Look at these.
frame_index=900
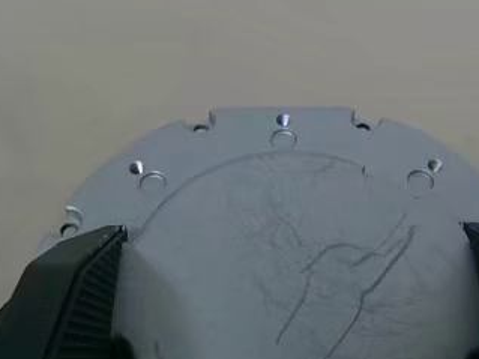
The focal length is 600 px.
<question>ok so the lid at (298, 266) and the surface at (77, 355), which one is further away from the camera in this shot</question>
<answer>the lid at (298, 266)</answer>
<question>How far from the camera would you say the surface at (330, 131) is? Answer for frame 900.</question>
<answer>111 millimeters</answer>
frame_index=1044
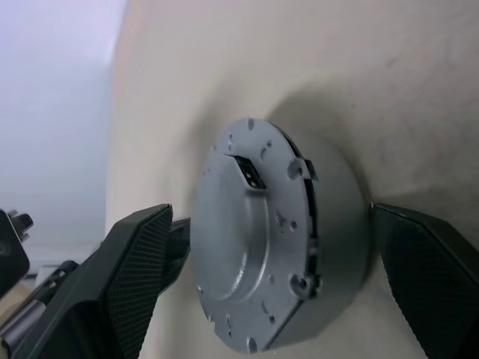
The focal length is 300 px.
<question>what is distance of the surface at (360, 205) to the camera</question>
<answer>94 millimeters</answer>
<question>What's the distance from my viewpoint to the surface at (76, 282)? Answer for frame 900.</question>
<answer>75 millimeters</answer>
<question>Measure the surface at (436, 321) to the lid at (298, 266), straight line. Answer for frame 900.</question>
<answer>22 millimeters</answer>
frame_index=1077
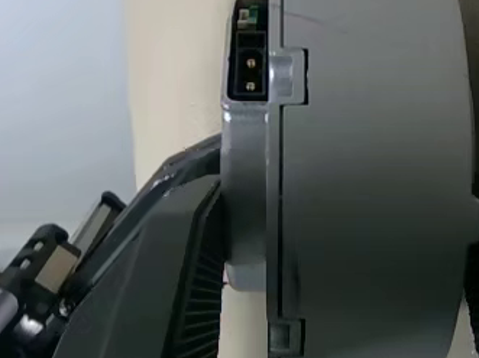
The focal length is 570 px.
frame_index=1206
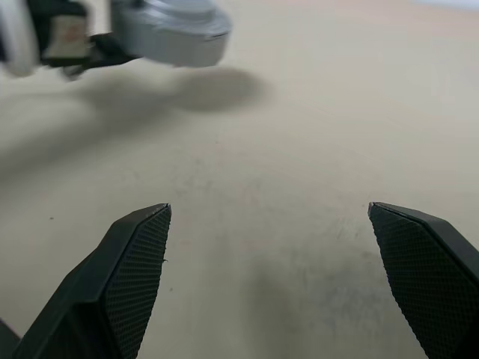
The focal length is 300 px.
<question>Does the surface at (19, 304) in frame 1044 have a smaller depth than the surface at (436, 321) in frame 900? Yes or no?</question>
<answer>no</answer>
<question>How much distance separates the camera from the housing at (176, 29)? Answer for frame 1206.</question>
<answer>191 millimeters</answer>
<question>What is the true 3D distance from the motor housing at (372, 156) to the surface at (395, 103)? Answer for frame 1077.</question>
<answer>8 millimeters</answer>
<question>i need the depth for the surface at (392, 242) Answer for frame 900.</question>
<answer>95 millimeters</answer>
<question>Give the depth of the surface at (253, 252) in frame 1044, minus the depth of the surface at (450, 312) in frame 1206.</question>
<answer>28 millimeters</answer>
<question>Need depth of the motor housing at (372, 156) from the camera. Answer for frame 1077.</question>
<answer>76 millimeters</answer>
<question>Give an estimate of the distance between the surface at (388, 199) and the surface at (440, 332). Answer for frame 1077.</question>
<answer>23 millimeters</answer>
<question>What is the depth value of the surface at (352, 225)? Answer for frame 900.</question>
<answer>96 millimeters</answer>
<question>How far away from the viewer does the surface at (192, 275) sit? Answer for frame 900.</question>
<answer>92 millimeters</answer>
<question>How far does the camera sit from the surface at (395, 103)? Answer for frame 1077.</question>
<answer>75 millimeters</answer>
